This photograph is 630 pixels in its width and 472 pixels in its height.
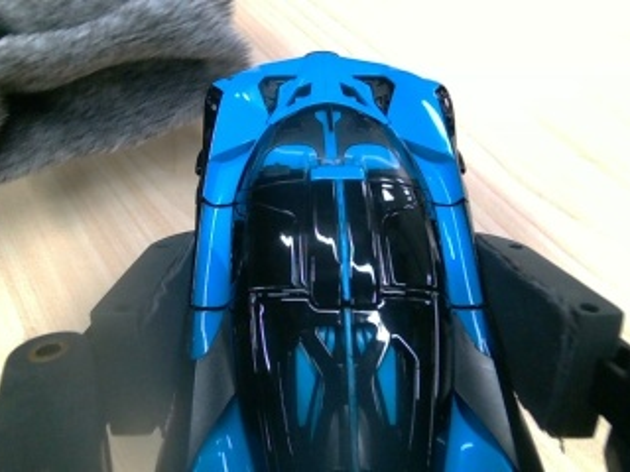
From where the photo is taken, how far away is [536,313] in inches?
2.81

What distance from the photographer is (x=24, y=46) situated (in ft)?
0.438

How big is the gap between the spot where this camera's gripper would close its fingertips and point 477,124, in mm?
151

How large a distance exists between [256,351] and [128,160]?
6.76 inches

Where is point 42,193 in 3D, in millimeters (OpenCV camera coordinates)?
(-131, -20, 199)

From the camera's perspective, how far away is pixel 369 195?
0.078 m

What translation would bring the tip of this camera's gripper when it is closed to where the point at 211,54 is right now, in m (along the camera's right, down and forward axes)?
(-0.042, -0.074, 0.045)

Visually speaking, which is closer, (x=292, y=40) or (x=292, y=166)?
(x=292, y=166)

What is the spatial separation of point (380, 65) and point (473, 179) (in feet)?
0.397

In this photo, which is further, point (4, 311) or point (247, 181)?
point (4, 311)

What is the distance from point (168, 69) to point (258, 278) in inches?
4.98

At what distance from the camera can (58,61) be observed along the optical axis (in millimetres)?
137

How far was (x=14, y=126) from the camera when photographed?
0.507 ft

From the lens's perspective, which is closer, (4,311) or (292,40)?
(4,311)

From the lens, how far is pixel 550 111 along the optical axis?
0.749 ft

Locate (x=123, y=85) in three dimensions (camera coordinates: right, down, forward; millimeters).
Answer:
(-75, -59, 162)

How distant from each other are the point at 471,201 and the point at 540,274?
0.440 ft

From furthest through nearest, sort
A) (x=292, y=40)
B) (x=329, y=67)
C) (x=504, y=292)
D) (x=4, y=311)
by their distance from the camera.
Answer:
(x=292, y=40), (x=4, y=311), (x=329, y=67), (x=504, y=292)

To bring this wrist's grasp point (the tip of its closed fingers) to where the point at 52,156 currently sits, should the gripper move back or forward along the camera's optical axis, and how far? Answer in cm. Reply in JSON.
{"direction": "forward", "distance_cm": 4.7}

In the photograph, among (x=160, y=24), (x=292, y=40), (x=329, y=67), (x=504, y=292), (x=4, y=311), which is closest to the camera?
(x=504, y=292)

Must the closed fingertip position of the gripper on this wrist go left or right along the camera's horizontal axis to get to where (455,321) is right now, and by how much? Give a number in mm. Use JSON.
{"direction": "right", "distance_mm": 22}

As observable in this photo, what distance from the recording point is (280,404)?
0.067 meters

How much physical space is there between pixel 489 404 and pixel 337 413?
2.5 cm

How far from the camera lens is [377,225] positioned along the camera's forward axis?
7.6cm

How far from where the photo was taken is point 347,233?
7.4cm

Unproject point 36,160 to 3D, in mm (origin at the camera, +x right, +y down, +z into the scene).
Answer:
(-107, -29, 158)

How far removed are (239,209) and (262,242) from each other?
11 mm
